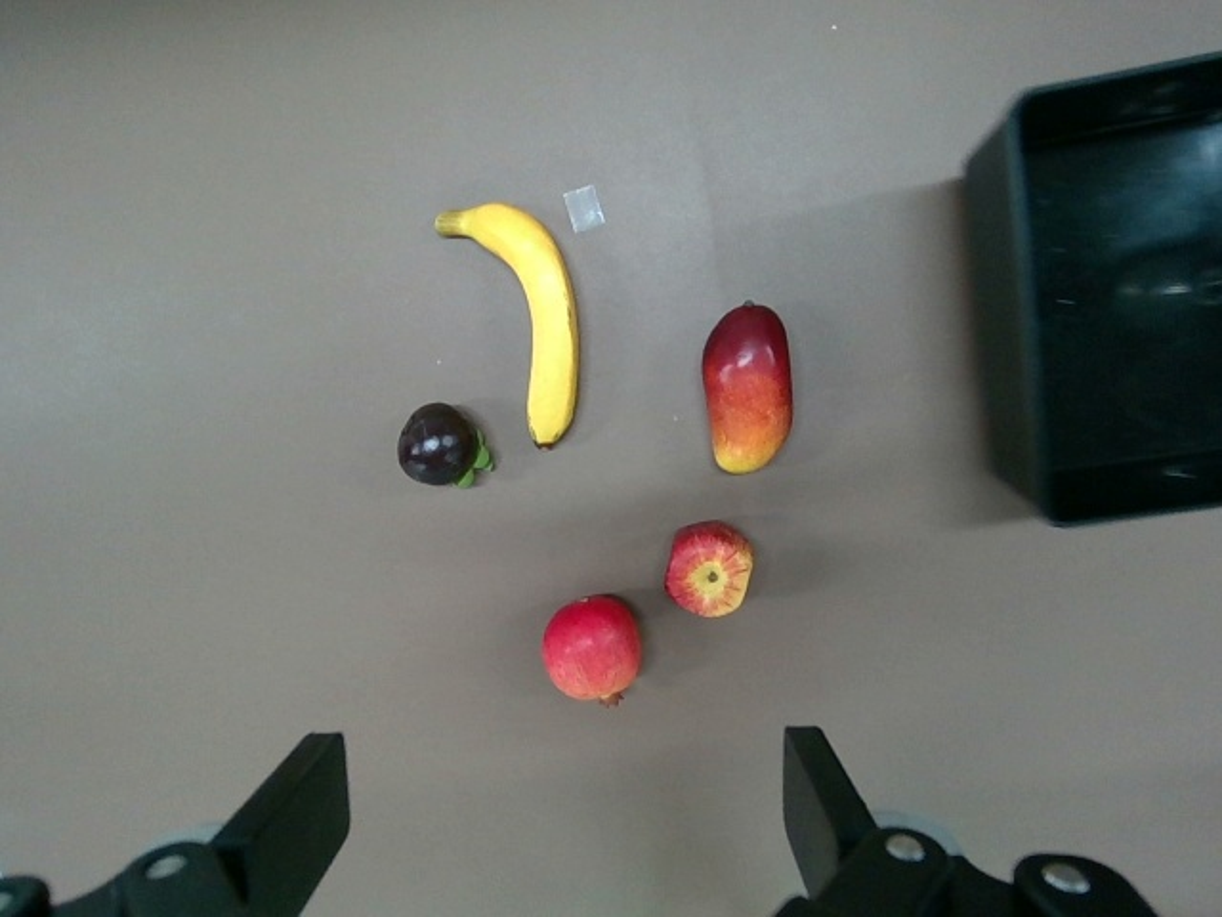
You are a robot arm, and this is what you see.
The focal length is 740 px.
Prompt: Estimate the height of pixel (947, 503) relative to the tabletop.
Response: around 0.000 m

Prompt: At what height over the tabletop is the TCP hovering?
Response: around 0.425 m

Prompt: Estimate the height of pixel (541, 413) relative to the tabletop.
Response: around 0.031 m

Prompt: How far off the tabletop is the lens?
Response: around 0.573 m

